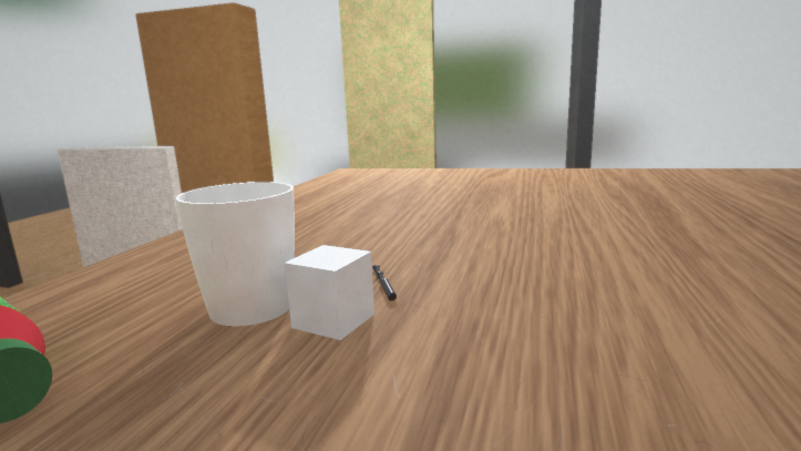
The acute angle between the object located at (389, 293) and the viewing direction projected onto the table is 12°.
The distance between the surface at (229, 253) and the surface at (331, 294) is 6.1 cm.
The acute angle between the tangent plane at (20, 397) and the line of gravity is 0°.
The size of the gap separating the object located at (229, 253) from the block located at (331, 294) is 1.2 cm.
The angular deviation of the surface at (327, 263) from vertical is 90°.
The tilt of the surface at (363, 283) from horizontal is 90°.
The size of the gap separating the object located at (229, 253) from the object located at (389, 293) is 5.8 cm.
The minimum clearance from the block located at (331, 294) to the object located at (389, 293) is 1.9 cm.
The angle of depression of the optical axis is 15°.
